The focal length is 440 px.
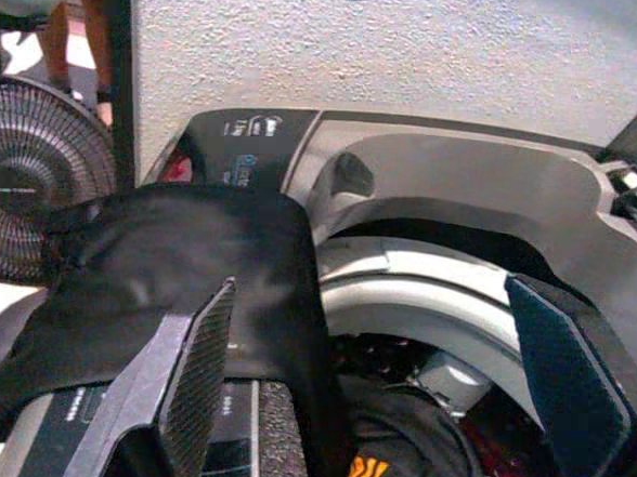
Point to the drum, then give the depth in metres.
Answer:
(415, 305), 0.399 metres

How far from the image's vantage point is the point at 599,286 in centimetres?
36.2

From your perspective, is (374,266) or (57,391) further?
(374,266)

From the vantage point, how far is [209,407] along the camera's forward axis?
9.2 cm

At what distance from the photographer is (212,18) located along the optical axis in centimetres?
48.2

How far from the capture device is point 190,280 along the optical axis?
8.61 inches

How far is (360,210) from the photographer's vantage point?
399 mm

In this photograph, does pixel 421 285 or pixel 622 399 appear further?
pixel 421 285

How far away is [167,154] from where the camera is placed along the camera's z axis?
0.357 metres

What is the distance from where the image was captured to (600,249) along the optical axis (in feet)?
1.179

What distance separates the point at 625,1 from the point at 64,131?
0.762 m

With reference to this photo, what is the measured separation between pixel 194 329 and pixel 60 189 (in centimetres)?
77.4

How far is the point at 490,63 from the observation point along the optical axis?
1.620 ft

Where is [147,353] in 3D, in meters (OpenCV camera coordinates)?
(-0.032, 0.021, 0.081)

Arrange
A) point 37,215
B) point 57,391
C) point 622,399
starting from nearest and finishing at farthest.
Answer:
point 622,399
point 57,391
point 37,215

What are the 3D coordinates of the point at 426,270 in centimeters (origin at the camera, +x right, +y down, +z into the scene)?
(9.6, 2.9, 38.8)

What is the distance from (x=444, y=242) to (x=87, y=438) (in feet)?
1.378

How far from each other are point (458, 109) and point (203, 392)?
553 millimetres
